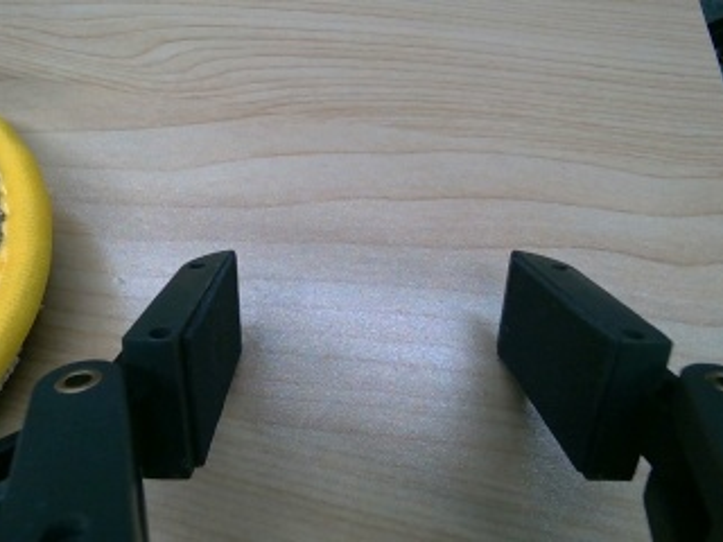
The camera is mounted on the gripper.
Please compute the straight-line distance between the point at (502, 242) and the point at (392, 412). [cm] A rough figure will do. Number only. 5
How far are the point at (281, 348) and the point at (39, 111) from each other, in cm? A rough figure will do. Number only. 10
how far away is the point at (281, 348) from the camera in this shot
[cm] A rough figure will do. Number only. 11
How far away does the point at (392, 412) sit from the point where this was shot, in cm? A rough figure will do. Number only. 10
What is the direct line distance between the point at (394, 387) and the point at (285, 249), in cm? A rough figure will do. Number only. 4
